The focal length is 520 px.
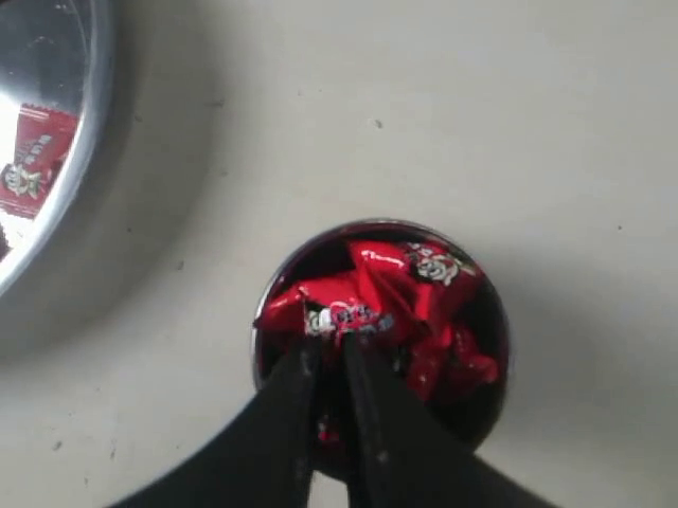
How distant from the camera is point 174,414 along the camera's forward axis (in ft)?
0.678

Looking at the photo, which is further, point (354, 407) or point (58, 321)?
point (58, 321)

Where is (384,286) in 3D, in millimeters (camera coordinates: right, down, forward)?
(11, 13, 126)

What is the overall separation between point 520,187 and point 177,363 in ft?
0.514

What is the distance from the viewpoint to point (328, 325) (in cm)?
12.2

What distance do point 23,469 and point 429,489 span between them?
0.668 ft

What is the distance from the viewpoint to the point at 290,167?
0.714 ft

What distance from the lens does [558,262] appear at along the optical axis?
214mm

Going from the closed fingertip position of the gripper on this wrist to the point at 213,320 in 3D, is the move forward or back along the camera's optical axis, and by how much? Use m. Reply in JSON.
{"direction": "forward", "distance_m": 0.090}

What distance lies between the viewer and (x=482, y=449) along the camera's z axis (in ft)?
0.679

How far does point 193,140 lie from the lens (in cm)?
21.9

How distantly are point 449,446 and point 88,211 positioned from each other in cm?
18.7

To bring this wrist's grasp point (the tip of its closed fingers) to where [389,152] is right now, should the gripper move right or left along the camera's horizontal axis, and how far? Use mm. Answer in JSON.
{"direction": "right", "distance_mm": 22}

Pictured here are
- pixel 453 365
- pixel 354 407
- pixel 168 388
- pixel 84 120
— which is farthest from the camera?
pixel 168 388

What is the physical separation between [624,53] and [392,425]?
0.212 m

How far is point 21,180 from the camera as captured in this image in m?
0.200

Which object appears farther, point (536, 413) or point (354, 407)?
point (536, 413)

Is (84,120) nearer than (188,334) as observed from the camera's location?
Yes

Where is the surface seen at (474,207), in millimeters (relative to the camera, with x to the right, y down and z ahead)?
(56, -11, 216)

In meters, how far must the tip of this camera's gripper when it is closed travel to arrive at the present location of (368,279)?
0.023

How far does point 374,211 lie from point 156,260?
0.091 m

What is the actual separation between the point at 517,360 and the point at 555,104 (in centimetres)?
10.8

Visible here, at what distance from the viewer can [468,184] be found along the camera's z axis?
0.217m

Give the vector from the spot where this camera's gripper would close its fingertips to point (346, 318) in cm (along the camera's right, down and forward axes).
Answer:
(0.3, -1.2, 0.2)

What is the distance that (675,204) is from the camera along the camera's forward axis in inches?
8.54

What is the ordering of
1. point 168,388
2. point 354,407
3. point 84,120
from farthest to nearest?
point 168,388
point 84,120
point 354,407

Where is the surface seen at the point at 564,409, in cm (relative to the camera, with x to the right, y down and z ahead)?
(8.9, 6.9, 20.8)
